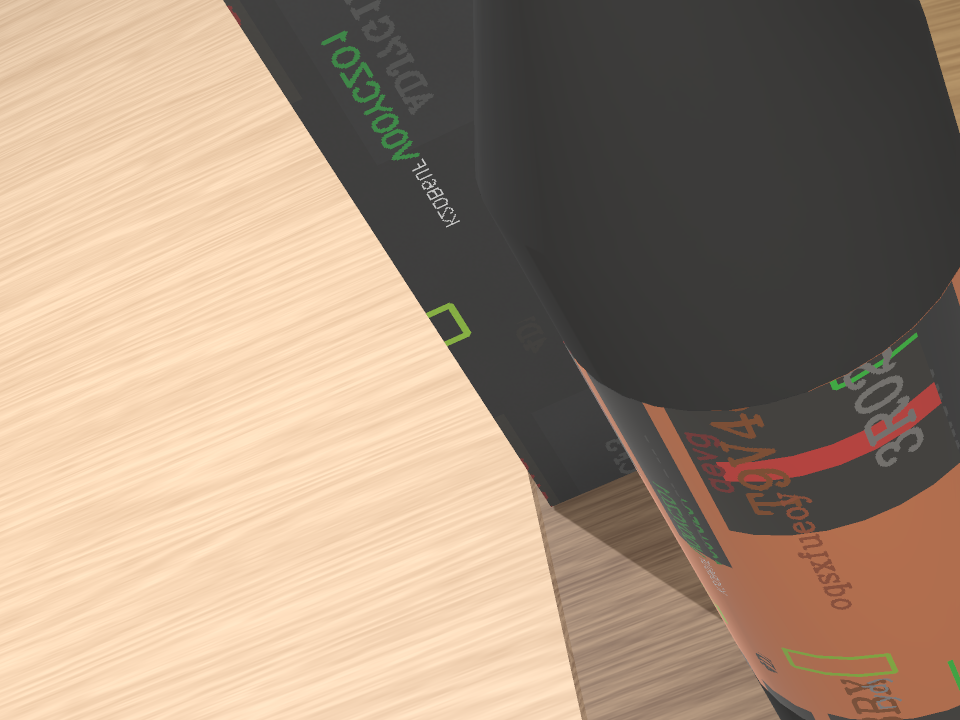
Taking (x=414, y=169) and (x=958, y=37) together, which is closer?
(x=414, y=169)

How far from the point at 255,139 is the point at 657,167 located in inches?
70.05

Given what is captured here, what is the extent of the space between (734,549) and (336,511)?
123.1 cm

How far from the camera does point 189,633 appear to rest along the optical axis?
1497 millimetres

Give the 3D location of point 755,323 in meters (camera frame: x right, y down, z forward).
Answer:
(0.042, -0.006, 0.257)

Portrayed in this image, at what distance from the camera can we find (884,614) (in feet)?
1.023

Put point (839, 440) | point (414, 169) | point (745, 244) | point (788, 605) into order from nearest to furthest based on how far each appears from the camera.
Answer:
point (745, 244) < point (839, 440) < point (788, 605) < point (414, 169)

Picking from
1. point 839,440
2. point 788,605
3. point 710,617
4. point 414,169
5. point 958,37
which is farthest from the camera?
point 958,37

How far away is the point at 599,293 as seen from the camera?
0.260 metres

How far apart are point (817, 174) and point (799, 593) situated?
0.098 metres

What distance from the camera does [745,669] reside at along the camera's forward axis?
41.8cm

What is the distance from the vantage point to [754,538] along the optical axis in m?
0.301

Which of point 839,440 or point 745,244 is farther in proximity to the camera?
point 839,440

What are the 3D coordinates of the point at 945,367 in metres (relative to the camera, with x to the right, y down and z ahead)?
(0.077, 0.001, 0.278)

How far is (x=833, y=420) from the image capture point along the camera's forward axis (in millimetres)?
274

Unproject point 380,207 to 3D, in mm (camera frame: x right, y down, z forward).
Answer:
(-23, -36, 398)

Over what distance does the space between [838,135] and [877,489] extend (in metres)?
0.072

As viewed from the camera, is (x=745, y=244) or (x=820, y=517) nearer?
(x=745, y=244)

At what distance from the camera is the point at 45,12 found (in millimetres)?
2435

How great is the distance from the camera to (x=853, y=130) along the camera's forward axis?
0.799 feet

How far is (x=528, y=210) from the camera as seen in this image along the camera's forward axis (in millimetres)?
259

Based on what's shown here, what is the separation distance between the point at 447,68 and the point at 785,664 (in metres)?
0.148

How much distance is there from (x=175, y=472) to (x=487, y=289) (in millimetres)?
1271
